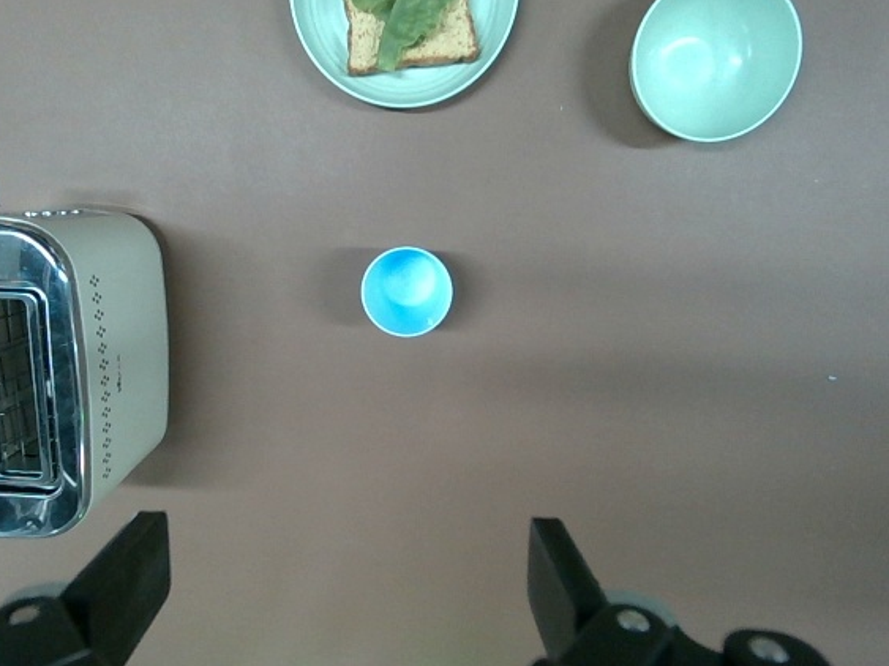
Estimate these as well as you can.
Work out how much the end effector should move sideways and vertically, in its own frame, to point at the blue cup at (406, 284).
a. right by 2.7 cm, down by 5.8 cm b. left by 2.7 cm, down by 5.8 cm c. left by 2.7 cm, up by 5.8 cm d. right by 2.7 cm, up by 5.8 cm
d
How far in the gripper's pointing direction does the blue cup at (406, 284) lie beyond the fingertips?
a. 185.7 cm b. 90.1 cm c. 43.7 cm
c
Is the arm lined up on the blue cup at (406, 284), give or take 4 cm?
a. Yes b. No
b
